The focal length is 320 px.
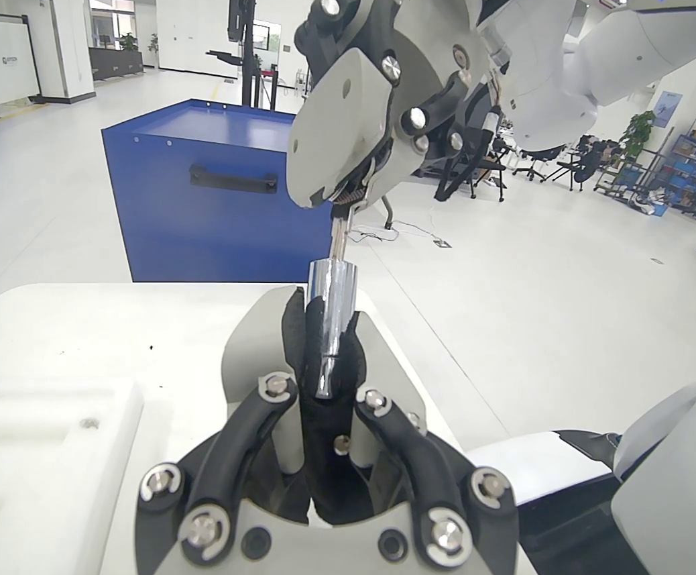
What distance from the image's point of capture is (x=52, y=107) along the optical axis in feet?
14.154

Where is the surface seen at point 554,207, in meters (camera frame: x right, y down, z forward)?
(2.868, -1.107, 4.659)

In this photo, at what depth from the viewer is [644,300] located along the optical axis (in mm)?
2662

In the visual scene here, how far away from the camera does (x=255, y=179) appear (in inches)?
20.82

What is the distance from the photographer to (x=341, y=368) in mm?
113

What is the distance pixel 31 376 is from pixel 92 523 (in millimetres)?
226

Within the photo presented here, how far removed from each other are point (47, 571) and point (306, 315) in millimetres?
263

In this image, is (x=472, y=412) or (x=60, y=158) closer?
(x=472, y=412)

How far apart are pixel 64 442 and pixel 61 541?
0.299 feet

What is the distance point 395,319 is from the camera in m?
1.717

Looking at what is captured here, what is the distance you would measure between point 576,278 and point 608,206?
4009 millimetres

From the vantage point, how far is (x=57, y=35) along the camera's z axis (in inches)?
157.55

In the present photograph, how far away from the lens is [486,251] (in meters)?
2.796

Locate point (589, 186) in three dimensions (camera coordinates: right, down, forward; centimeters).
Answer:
(447.5, -186.2, 618.6)

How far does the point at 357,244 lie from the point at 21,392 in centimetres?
219.7

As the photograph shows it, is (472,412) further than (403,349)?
No

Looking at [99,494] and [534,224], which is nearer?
[99,494]

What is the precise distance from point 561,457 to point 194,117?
3.868 ft

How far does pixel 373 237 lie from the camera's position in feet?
8.443

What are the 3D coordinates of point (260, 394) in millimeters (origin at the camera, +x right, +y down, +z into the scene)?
(-24, 29, 84)

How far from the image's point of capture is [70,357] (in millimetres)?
361

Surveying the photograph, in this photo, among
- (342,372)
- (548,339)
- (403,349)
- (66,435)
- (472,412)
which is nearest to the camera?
(342,372)

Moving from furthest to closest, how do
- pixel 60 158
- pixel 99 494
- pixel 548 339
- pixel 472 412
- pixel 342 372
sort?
pixel 60 158 → pixel 548 339 → pixel 472 412 → pixel 99 494 → pixel 342 372
